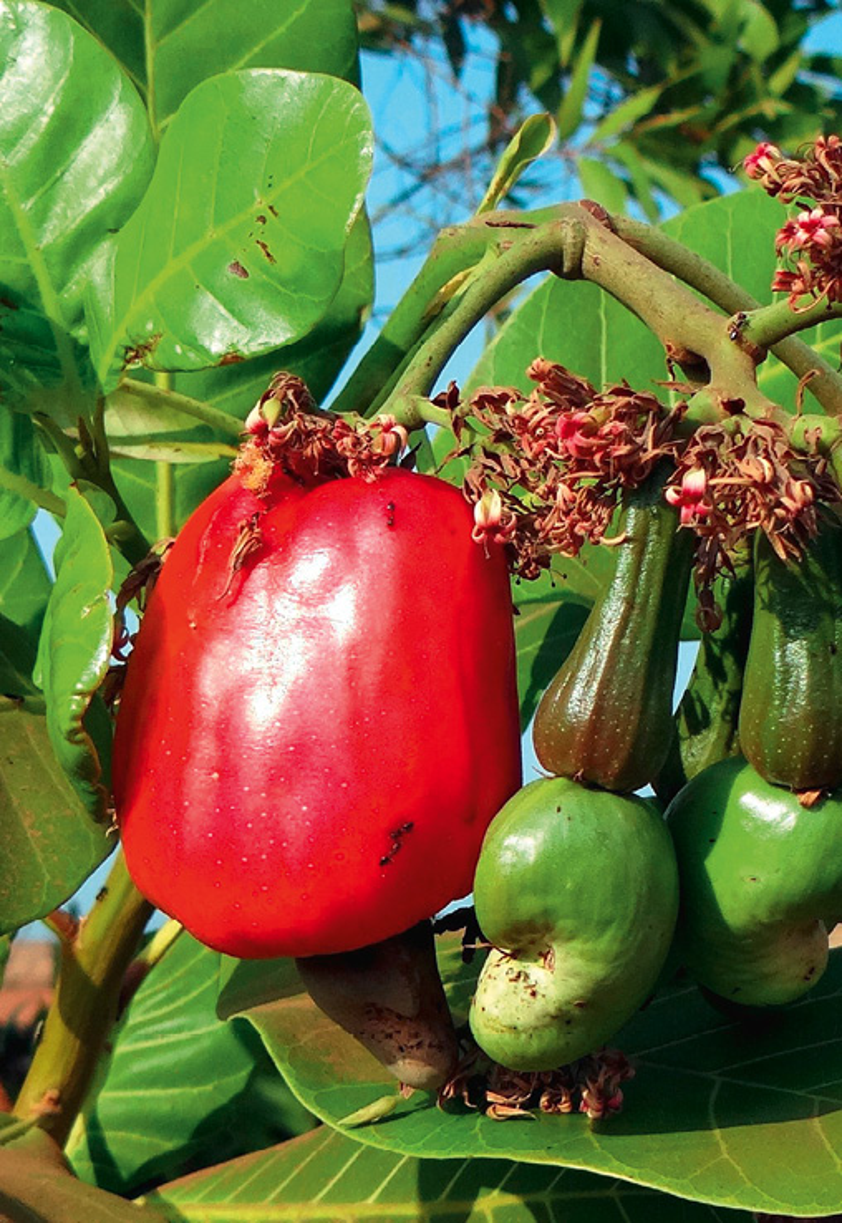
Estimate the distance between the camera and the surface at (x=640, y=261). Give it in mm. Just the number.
359
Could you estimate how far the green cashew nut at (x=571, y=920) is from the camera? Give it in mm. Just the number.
320
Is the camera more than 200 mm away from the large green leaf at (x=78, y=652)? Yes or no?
Yes.
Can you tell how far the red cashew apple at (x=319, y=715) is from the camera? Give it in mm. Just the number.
331
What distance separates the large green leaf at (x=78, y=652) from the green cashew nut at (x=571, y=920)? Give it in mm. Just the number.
78
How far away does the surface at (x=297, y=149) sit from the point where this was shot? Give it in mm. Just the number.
351
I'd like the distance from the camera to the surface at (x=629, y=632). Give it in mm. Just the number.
334
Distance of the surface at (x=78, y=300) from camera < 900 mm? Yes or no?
Yes.
